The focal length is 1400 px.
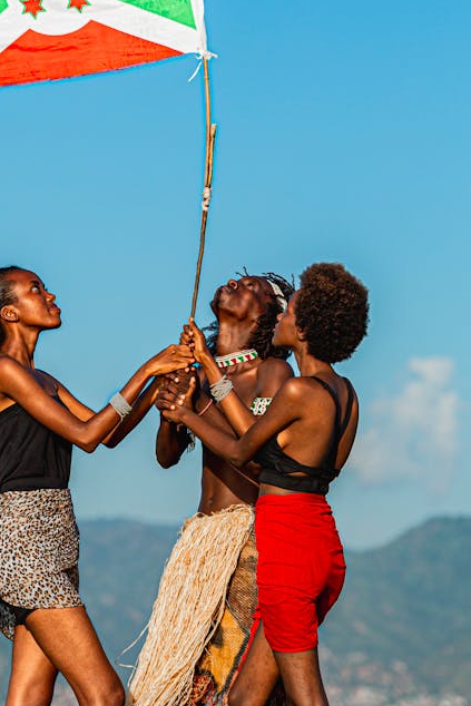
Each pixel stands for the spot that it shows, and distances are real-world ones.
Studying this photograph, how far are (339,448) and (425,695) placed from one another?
75.6 meters

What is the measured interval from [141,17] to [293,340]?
1.87m

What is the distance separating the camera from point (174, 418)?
6.31 m

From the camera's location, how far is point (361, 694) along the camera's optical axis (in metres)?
75.8

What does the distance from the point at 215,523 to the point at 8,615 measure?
1.01m

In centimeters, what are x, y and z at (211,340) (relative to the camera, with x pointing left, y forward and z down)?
(12, 692, -6)

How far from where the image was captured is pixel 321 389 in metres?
5.83

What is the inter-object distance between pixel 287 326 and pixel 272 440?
525 millimetres

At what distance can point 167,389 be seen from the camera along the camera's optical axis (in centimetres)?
640

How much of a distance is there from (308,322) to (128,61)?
1.72 meters

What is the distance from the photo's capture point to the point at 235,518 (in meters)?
6.36

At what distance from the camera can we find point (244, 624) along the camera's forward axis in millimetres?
6270

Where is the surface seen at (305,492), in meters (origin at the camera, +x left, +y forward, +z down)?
(-0.29, 5.87, 0.57)

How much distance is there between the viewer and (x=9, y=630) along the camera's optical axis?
6241mm

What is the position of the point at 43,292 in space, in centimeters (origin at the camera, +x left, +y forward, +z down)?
(87, 635, -27)

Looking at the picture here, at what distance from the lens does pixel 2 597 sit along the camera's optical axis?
5952 millimetres

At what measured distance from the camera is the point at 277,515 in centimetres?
581

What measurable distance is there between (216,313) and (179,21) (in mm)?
1423
